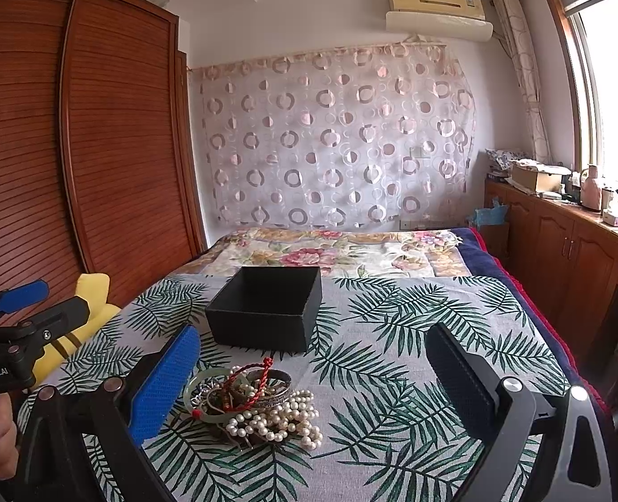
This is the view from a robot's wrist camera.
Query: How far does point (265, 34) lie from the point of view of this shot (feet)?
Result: 5.8 feet
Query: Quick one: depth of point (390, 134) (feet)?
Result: 6.3 feet
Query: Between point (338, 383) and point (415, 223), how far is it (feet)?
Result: 6.8 feet
